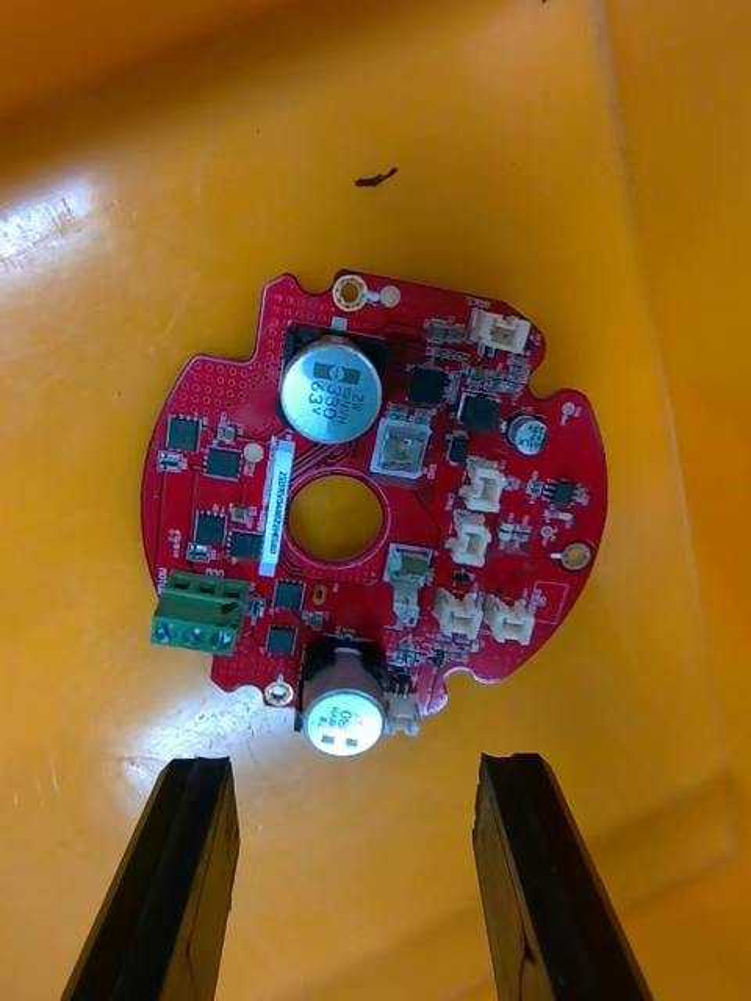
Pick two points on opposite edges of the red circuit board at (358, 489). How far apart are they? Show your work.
Actual size ≈ 9.1 cm
Edges: (146, 464), (604, 519)
Size in the image = √((604 - 146)² + (519 - 464)²) = 461 px
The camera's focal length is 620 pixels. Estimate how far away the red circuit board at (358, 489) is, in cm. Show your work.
Depth = focal length × actual size / size in the image = 620 × 9.1 / 461 = 12.2 cm
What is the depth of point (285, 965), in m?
0.180
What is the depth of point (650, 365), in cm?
13.2
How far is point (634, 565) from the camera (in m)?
0.152
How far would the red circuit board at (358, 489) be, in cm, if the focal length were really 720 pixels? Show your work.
Depth = focal length × actual size / size in the image = 720 × 9.1 / 461 = 14.2 cm
